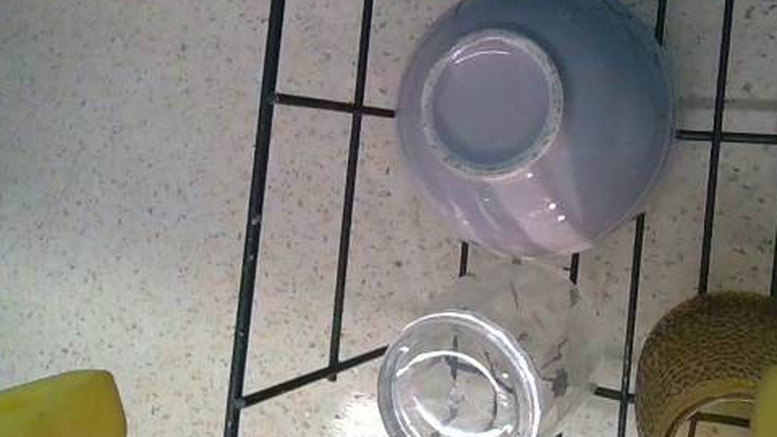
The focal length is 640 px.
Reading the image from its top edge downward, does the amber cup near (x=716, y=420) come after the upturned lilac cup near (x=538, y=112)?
yes
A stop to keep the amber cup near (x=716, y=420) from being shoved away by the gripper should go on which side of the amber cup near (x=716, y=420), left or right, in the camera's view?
right
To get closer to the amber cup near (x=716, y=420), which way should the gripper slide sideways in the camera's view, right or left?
right
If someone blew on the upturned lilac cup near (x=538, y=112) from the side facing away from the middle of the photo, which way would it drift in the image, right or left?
left
